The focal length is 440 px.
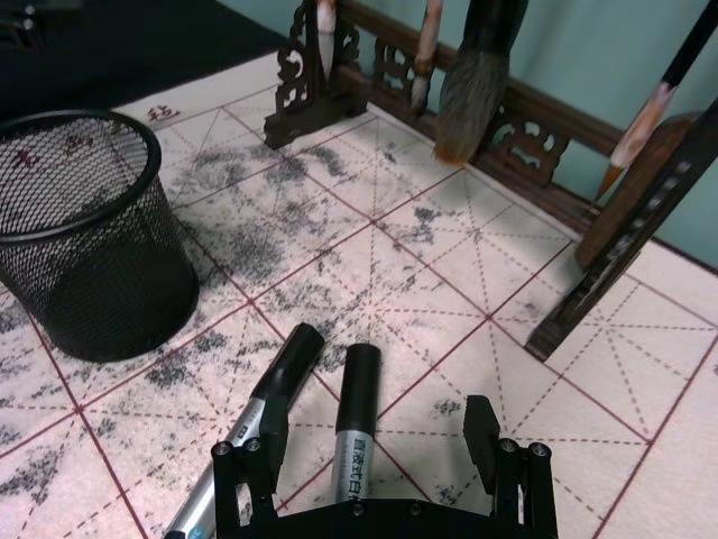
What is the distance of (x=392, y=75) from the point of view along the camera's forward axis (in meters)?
0.295

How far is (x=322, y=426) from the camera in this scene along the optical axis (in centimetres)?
21.5

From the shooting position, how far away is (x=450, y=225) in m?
0.311

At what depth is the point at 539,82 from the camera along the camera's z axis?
328 millimetres

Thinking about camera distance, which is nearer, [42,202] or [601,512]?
[601,512]

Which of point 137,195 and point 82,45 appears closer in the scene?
point 137,195

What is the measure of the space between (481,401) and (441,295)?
116 millimetres

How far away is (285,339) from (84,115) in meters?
0.149

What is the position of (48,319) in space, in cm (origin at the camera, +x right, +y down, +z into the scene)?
(-14.3, 2.3, 20.3)

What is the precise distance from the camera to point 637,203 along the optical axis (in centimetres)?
20.1

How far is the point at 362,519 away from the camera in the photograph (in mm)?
102

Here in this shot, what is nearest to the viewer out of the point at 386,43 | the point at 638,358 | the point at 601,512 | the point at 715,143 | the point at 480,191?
the point at 715,143

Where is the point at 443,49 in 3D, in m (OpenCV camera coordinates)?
(0.050, -0.125, 0.250)

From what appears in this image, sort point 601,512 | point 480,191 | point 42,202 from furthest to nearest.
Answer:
point 480,191 → point 42,202 → point 601,512

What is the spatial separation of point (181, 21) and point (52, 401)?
0.461 meters

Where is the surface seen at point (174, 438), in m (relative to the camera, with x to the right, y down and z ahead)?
(-0.086, 0.080, 0.207)

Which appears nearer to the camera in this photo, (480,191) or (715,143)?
(715,143)

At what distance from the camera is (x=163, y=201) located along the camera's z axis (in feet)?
0.686

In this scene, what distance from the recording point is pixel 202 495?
7.09 inches

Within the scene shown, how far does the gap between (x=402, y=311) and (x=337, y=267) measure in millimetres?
51

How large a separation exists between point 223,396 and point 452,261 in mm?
161

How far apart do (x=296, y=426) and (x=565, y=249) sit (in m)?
0.213

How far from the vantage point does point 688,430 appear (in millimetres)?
222
